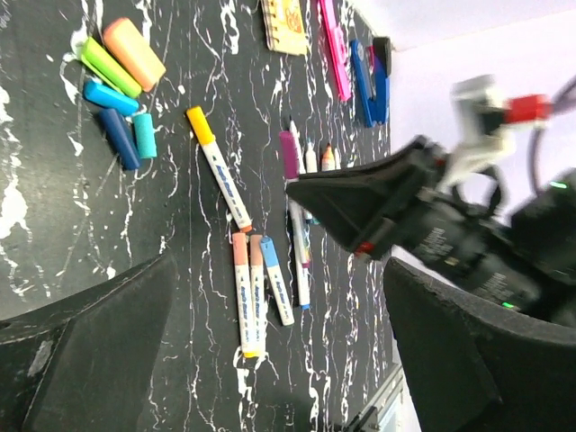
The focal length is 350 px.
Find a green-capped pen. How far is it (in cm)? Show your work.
Position in the image: (94, 56)
Edge pixels: (101, 78), (117, 62)
Size in the image = √((117 − 101)² + (78 − 62)²) = 23 px
True size ≈ 1.4 cm
Depth = focal length × true size ÷ size in the image = 350 × 1.4 ÷ 23 = 21.3 cm
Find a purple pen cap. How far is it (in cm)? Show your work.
Position in the image: (289, 146)
Edge pixels: (286, 132), (292, 179)
Size in the image = √((292 − 286)² + (179 − 132)²) = 47 px
True size ≈ 4.2 cm
Depth = focal length × true size ÷ size in the image = 350 × 4.2 ÷ 47 = 31.3 cm
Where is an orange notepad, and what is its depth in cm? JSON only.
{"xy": [283, 15], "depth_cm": 39.2}
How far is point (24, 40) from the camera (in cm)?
19.0
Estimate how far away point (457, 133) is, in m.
0.760
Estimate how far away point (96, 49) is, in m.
0.213
